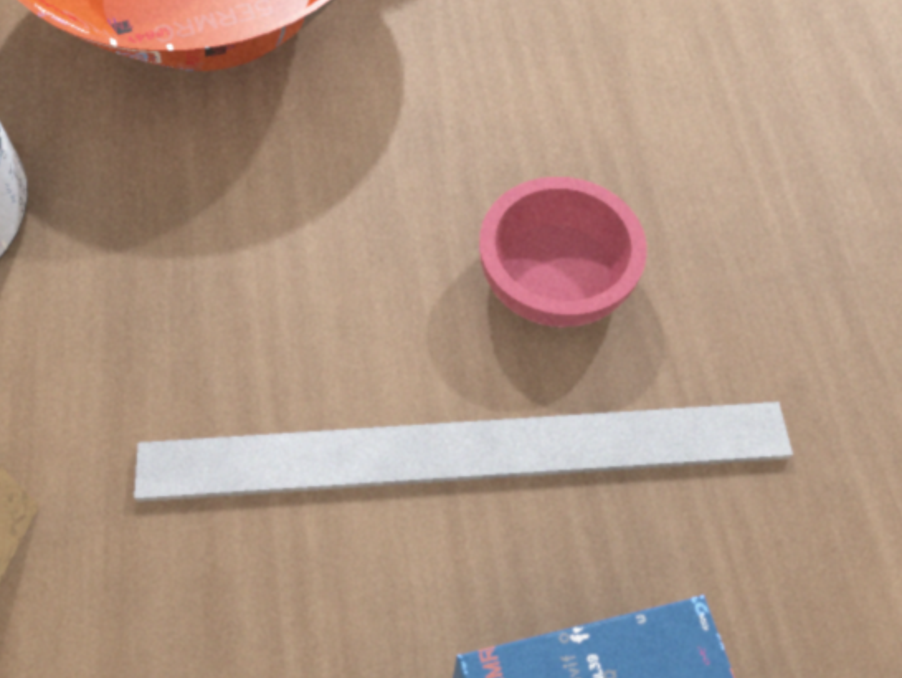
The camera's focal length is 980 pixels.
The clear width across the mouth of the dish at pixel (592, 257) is 4 centimetres.
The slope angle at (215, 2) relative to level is 0 deg.
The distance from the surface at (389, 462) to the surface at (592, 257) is 10 centimetres.
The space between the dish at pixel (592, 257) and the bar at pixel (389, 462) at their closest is 3 centimetres.
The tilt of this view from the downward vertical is 30 deg.
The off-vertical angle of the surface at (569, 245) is 90 deg.
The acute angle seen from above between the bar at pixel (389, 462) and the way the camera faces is 82 deg.
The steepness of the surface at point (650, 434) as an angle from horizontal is 0 deg.
